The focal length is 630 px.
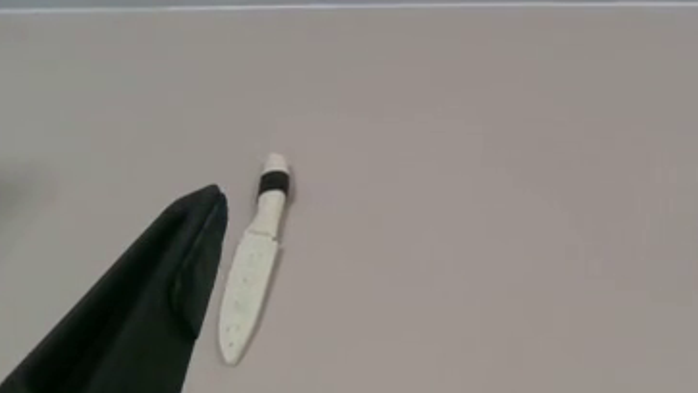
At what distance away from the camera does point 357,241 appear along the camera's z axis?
1.295ft

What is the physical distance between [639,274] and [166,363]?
329 mm

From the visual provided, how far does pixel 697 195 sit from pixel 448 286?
0.19m

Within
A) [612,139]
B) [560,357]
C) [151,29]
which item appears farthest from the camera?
[151,29]

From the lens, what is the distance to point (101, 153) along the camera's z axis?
488 millimetres

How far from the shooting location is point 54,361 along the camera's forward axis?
82 mm

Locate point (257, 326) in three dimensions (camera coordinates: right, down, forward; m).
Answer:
(-0.050, 0.073, 0.360)

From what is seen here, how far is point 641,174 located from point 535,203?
8.5 centimetres

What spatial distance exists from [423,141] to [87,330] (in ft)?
1.30

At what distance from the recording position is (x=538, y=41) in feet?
1.88

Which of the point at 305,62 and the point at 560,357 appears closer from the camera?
the point at 560,357

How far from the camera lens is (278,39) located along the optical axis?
60.8cm

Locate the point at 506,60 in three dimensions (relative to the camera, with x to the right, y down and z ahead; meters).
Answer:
(0.139, -0.120, 0.548)

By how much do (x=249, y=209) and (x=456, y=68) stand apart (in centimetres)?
22.9

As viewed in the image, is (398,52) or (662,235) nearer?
(662,235)

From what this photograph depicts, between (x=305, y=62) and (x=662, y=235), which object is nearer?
(x=662, y=235)

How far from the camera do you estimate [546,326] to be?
0.34m

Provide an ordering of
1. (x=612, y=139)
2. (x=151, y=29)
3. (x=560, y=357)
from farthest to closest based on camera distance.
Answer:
1. (x=151, y=29)
2. (x=612, y=139)
3. (x=560, y=357)

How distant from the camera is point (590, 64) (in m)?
0.53

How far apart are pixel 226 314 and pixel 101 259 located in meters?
0.10

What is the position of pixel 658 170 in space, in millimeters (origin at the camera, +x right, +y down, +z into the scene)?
(219, -19, 423)

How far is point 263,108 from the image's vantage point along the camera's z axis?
1.693 feet

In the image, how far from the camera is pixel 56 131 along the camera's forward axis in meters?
0.52
